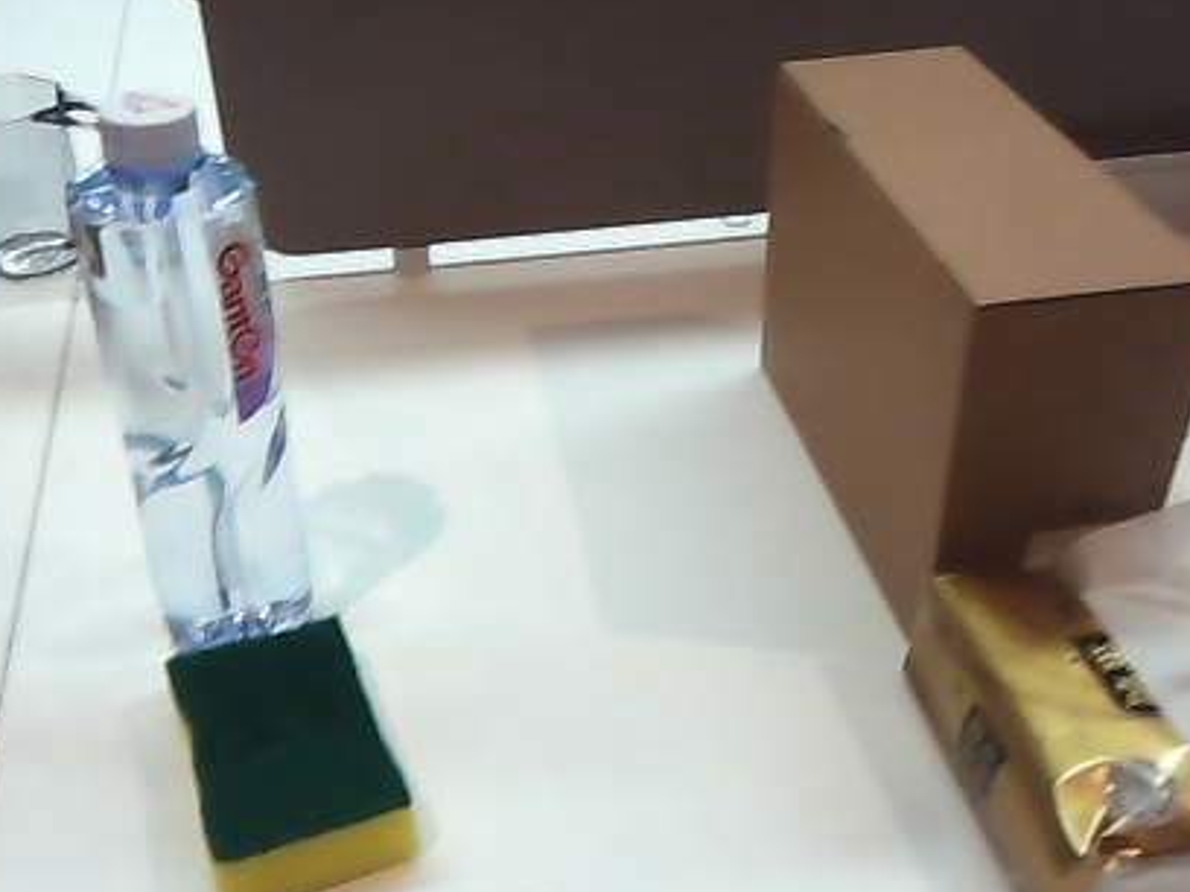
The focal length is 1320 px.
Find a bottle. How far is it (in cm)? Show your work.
Pixel: (164, 217)
Opposite edges: (109, 381), (275, 348)
Size in pixels = √((275 - 109)² + (381 - 348)²) = 169 px
True size ≈ 6.0 cm
Distance from the camera = focal length · true size / size in pixels = 1320 · 6.0 / 169 = 46.9 cm
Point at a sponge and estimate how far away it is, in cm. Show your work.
Pixel: (301, 785)
Opposite edges: (198, 787), (382, 743)
Size in pixels = √((382 - 198)² + (787 - 743)²) = 189 px
True size ≈ 6.5 cm
Distance from the camera = focal length · true size / size in pixels = 1320 · 6.5 / 189 = 45.4 cm
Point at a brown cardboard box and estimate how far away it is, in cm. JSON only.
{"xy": [990, 327], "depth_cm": 45.2}
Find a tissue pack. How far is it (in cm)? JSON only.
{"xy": [1133, 861], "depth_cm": 40.5}
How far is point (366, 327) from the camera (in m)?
0.776
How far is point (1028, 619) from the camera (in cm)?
48.1
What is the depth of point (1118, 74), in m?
0.826
